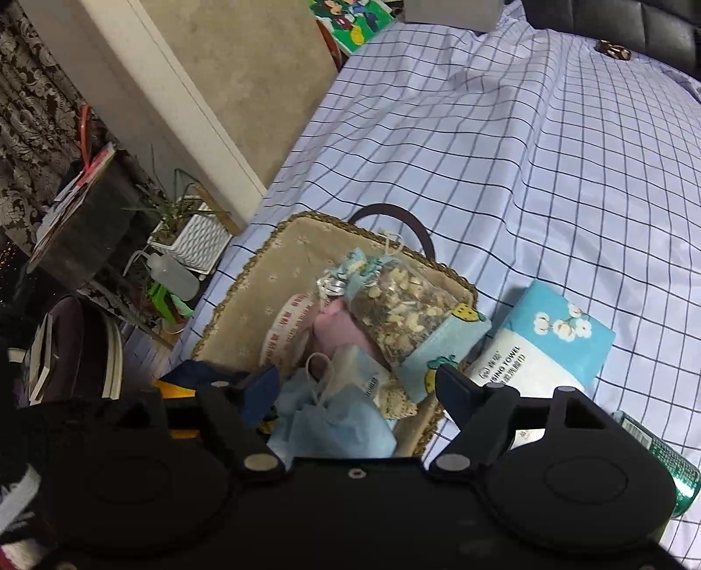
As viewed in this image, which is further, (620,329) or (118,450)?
(620,329)

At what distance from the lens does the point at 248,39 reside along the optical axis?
430mm

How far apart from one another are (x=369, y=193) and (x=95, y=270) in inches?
25.65

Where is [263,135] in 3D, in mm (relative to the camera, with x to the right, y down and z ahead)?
(-175, -281, 541)

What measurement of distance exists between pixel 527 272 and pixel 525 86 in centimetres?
30.1

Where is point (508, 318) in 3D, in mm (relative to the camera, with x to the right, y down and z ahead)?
(138, 28, 280)

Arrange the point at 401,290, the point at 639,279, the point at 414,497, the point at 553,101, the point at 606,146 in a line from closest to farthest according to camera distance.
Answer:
the point at 414,497
the point at 401,290
the point at 639,279
the point at 606,146
the point at 553,101

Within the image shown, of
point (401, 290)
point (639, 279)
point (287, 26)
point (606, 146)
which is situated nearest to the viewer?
point (401, 290)

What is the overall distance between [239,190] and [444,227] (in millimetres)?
368

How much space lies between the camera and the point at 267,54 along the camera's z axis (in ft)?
1.557

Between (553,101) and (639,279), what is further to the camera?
(553,101)

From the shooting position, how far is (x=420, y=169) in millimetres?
390

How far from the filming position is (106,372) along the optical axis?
0.623m

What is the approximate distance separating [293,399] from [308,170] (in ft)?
1.079

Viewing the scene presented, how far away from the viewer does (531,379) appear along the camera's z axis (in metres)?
0.240

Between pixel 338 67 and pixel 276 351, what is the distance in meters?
0.673

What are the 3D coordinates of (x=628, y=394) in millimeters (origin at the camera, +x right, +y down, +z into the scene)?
(282, 111, 243)

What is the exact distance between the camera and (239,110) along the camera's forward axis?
0.478 m

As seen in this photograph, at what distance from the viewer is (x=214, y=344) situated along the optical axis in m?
0.255

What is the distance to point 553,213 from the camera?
1.102 feet

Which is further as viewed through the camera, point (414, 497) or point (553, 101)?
point (553, 101)

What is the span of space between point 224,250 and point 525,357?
0.628m

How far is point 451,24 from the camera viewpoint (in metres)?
0.507
